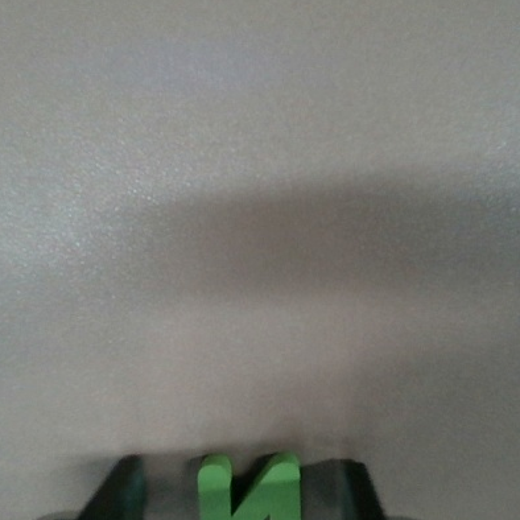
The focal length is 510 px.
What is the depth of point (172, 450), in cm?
15.1
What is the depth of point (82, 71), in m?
0.135
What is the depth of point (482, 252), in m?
0.143
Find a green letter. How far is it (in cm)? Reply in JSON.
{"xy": [273, 498], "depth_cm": 14.5}
